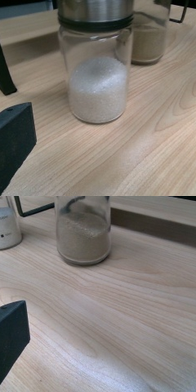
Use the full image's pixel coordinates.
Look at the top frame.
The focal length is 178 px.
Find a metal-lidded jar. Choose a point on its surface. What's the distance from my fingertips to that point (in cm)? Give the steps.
Where the fingertips would meet: at (118, 109), depth ≈ 11.4 cm
Metal-lidded jar: at (96, 73), depth ≈ 13.8 cm
Ahead = object depth - fingertip depth = 13.8 - 11.4 = 2.4 cm
Right of the fingertips ≈ -1.4 cm
Down from the fingertips ≈ -2.6 cm
Straight-line distance = √(ahead² + right² + down²) = √(2.4² + (-1.4)² + (-2.6)²) = 3.8 cm
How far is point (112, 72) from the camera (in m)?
0.14
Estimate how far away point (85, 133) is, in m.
0.16
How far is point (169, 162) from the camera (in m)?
0.14
